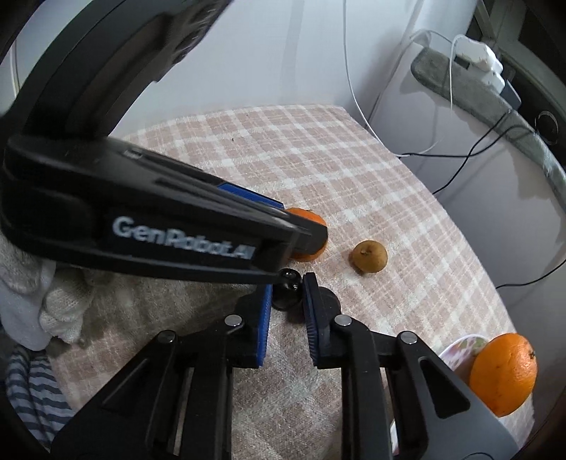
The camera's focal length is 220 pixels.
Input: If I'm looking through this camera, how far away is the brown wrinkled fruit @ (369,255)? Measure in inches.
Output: Approximately 6.0 in.
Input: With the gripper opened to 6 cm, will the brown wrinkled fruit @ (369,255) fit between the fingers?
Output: yes
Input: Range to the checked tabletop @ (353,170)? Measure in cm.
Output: 24.0 cm from the camera.
